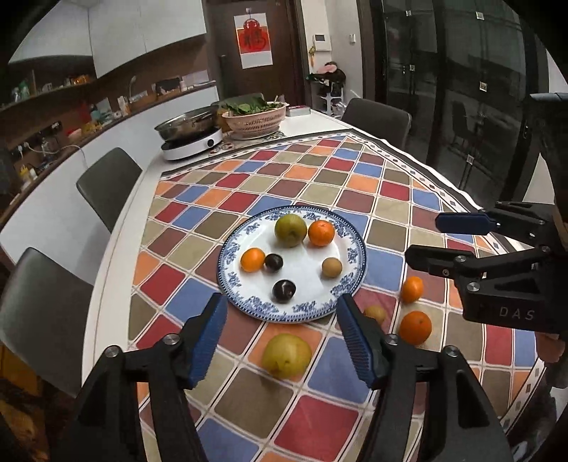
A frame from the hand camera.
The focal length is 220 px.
Query: In terms of distance to the camera, which is greater: point (301, 146) or point (268, 82)? Reply in plain English.
Result: Seen from the camera, of point (301, 146) and point (268, 82) the further one is point (268, 82).
Query: Distance from camera to the round white plate: does it exceed 480 mm?
Result: no
Query: Where in the image can you see a yellow-green apple?
Result: (287, 355)
Query: So how far away from us is point (173, 139) in this picture? A rough figure will do. Reply in plain English.
Result: In this image, the depth of point (173, 139) is roughly 650 mm.
Query: Estimate how far from the lens the green apple near (290, 230) is. A rough figure will do. Reply in plain English.
Result: From where the picture was taken, the green apple near (290, 230) is about 310 mm away.
